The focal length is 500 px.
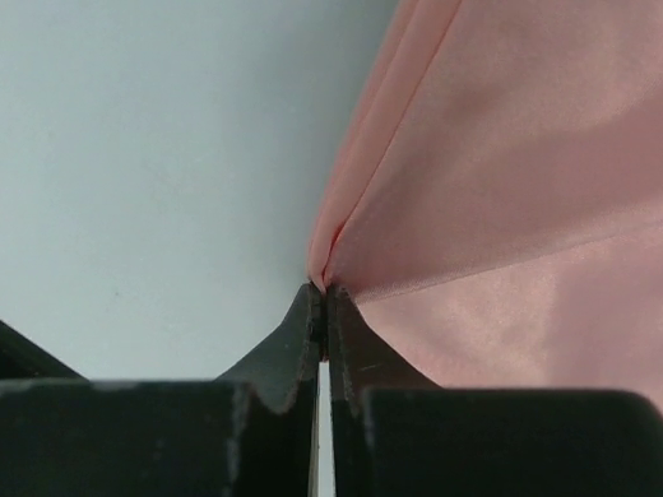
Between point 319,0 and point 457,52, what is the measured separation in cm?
3.6

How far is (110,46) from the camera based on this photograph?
12.7 cm

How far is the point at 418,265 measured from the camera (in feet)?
0.50

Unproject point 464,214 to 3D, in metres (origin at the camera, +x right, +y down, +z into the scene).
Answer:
(0.038, -0.010, 0.144)

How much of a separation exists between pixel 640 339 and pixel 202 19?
164 mm

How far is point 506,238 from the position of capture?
14.6 cm

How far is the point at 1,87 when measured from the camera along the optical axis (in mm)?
136

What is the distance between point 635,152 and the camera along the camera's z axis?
0.435 feet

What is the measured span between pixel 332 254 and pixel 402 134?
0.132ft

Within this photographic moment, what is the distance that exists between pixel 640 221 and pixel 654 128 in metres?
0.03

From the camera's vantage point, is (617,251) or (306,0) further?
(617,251)

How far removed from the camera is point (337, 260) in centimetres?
14.9

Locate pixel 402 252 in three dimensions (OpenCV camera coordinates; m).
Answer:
(0.021, 0.001, 0.150)

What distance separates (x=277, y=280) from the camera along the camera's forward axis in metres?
0.16

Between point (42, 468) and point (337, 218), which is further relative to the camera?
point (337, 218)

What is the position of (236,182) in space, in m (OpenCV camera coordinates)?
(-0.027, -0.019, 0.143)

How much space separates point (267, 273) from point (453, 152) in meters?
0.07

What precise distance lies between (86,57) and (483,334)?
14.4cm

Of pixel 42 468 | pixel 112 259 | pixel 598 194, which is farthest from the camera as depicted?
pixel 112 259

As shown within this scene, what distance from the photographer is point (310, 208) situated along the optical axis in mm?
144

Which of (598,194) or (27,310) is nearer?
(598,194)

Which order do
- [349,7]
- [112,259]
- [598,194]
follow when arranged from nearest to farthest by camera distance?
[349,7]
[598,194]
[112,259]

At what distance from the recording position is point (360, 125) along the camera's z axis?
132mm
